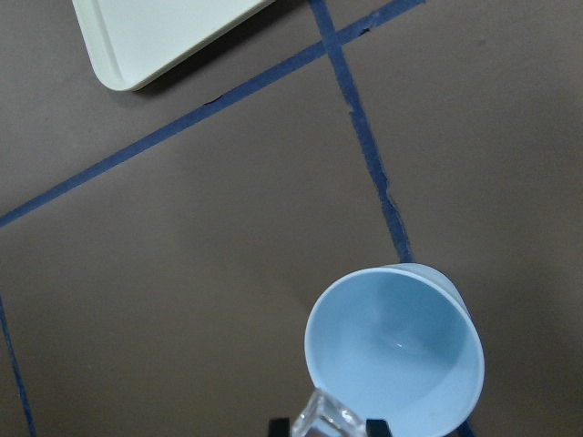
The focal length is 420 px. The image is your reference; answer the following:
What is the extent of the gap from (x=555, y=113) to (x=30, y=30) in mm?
425

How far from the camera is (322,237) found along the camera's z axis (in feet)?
0.91

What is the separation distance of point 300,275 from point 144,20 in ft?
0.76

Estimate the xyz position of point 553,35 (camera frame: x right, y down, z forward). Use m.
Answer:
(0.138, -0.096, 0.222)

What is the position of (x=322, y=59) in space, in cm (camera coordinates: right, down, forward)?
(1.9, -10.2, 27.3)

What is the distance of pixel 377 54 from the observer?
259mm

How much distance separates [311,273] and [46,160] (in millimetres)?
270

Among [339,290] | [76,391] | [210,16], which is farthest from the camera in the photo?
[76,391]

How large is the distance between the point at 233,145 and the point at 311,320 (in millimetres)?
155

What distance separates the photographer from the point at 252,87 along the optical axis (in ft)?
0.96

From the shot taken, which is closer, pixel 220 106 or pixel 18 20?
pixel 220 106

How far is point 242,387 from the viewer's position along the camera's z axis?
309mm

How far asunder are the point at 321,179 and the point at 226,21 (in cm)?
12.6

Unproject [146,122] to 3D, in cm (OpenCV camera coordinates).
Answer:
(-11.6, -7.5, 33.2)

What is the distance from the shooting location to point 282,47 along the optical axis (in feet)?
0.93

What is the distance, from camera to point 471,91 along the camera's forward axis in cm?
23.9

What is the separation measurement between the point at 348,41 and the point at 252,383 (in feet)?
0.80

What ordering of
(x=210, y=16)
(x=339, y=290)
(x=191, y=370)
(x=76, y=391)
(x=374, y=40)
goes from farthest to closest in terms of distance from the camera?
(x=76, y=391), (x=191, y=370), (x=210, y=16), (x=374, y=40), (x=339, y=290)

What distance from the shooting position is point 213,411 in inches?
12.61

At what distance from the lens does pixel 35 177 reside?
0.39 meters

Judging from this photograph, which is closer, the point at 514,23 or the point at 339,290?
the point at 339,290

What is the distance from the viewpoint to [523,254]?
232mm

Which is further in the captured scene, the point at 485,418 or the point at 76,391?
the point at 76,391
